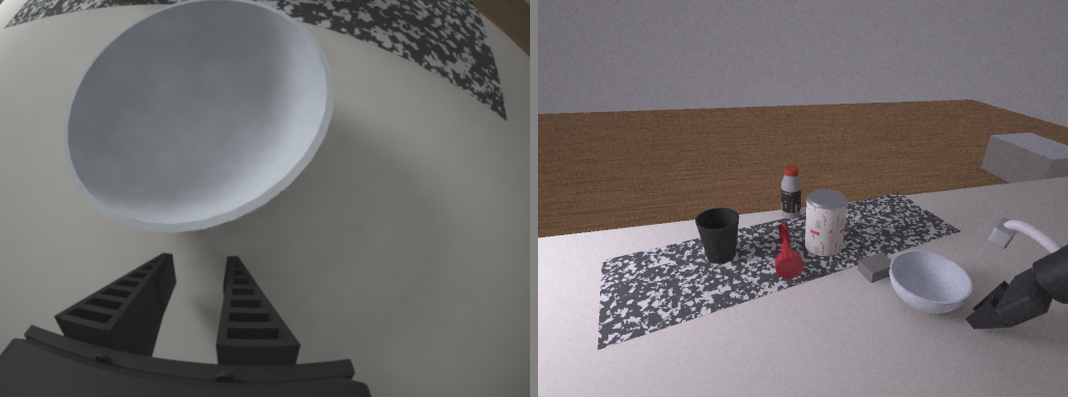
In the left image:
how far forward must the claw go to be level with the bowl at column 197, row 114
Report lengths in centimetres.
Roughly 4.8 centimetres.

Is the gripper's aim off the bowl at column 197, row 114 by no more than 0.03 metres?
No

